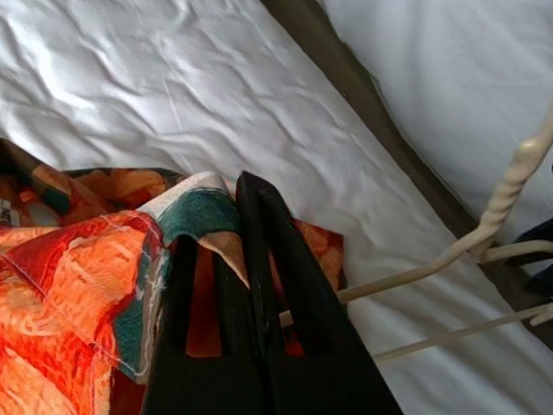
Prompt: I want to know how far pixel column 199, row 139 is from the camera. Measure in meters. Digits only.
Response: 0.518

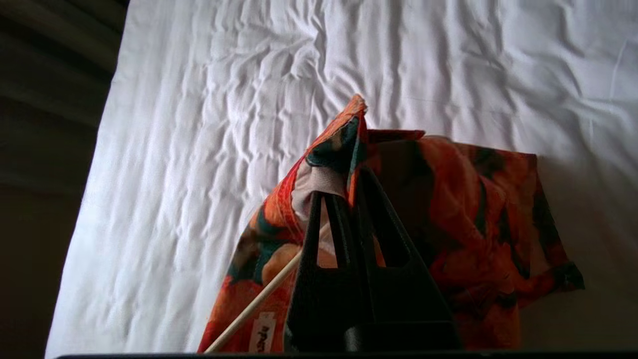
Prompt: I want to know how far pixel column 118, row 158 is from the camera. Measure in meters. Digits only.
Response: 0.668

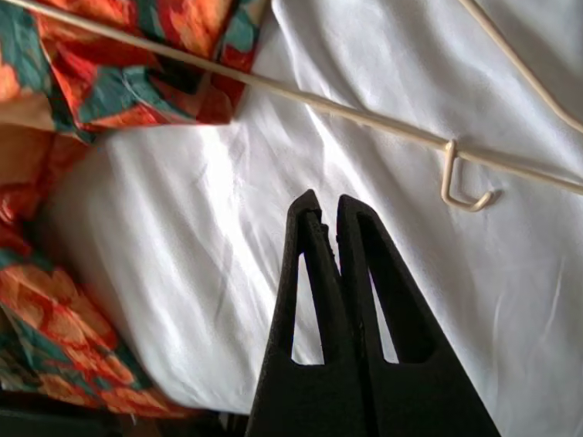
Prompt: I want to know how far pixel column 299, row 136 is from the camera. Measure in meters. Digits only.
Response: 0.248

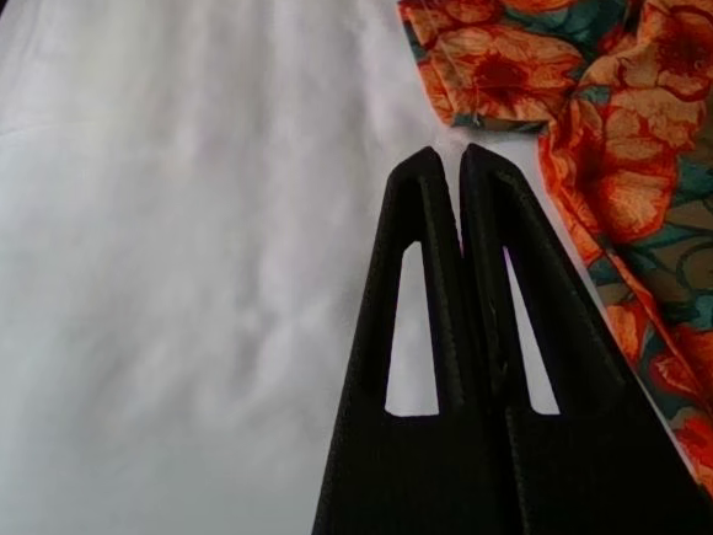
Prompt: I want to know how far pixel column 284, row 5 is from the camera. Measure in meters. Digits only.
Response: 0.613

